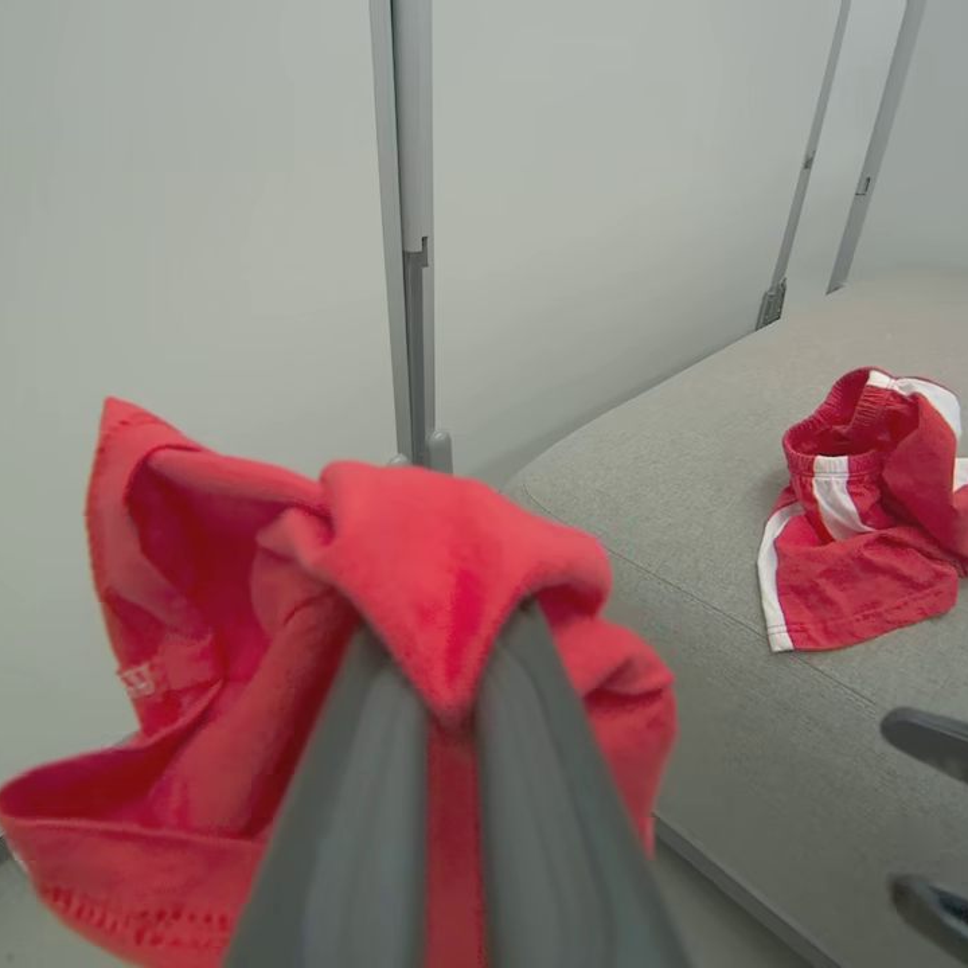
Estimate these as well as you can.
In reality, the red cloth at (900,512) is seventeen centimetres wide.
Along the camera's viewing axis, the red cloth at (900,512) is forty-seven centimetres out.
